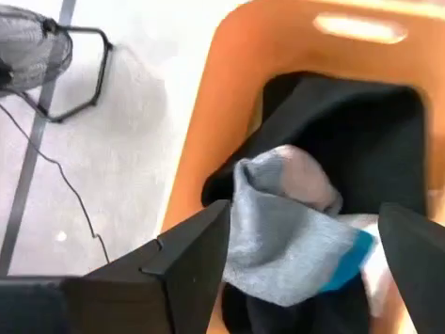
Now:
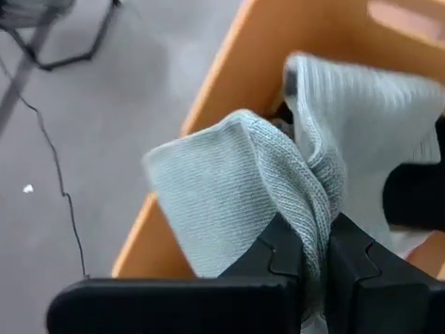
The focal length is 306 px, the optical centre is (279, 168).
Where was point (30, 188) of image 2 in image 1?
[64, 235]
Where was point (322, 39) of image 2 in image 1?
[287, 55]
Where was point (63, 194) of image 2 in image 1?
[94, 235]
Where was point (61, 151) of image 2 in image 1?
[85, 195]
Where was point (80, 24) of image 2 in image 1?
[82, 73]
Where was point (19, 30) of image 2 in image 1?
[28, 91]
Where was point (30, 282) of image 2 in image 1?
hidden
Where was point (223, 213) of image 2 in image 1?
hidden
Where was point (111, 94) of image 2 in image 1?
[120, 133]
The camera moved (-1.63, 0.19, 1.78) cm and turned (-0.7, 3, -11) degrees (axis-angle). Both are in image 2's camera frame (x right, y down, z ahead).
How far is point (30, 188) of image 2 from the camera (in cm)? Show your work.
Same point in image 1: (64, 235)
Lens distortion: small
With the camera's turn undone = (64, 235) rotated by (0.7, -3, 11) degrees = (31, 188)
Parallax in x = 31 - 30 = 1 px, too small to triangulate
Estimated depth: about 123.8 cm
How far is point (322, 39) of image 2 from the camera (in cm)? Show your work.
Same point in image 1: (287, 55)
Lens distortion: small
With the camera's turn undone = (287, 55) rotated by (0.7, -3, 11) degrees = (293, 53)
Parallax in x = 293 - 322 = -29 px
Pixels from centre = 293 - 279 = 14 px
Depth = (focal length * move right - pixels from centre * move ahead) / parallax = (306 * (-1.63) - 14 * 1.78) / (-29) = (-498.78 - 24.92) / (-29) = -523.7 / (-29) = 18.1 cm
